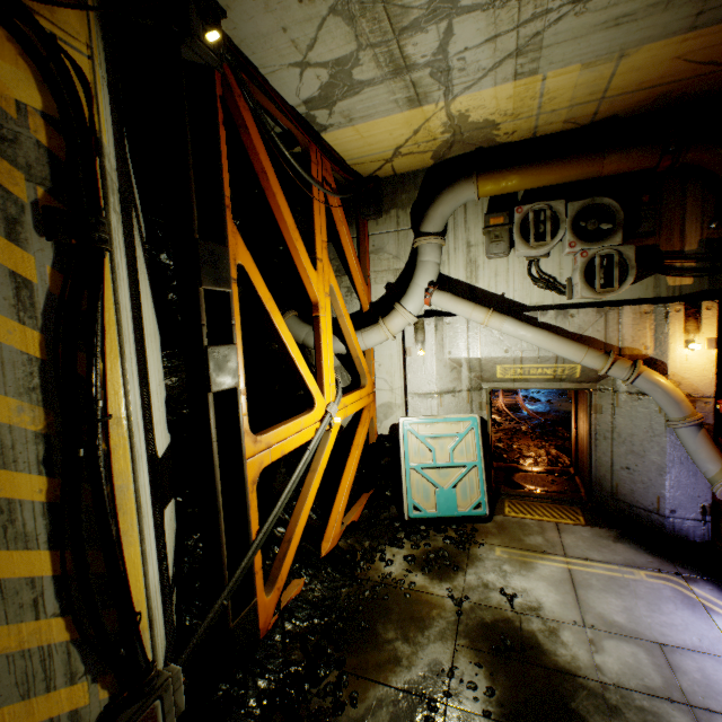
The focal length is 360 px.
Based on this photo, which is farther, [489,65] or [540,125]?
[540,125]

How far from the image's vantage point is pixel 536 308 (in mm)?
7066

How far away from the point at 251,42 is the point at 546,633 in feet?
25.7

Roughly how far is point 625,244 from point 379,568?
705 centimetres

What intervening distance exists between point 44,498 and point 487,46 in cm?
617

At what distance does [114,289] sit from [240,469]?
226 cm

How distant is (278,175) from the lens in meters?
5.90

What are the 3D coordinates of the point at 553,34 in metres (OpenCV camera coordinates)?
(2.23, -3.78, 4.18)

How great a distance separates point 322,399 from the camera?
5.93m

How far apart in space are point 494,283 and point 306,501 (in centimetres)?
542

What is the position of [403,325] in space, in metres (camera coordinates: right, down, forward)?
(0.87, -0.73, 7.43)

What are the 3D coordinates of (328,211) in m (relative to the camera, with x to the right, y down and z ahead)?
(-0.62, -2.88, 6.96)

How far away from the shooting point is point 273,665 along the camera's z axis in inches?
161

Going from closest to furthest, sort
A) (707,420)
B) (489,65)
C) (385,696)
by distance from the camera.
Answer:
(385,696), (489,65), (707,420)

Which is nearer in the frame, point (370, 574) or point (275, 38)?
point (275, 38)

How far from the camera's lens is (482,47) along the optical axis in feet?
14.2

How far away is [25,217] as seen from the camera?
7.37 feet

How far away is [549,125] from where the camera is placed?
20.1 feet

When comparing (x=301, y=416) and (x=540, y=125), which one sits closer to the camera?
(x=301, y=416)

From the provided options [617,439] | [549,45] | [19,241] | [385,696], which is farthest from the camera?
[617,439]

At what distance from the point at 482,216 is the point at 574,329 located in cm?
285

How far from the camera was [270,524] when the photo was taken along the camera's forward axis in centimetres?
445

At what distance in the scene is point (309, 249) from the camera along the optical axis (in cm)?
589
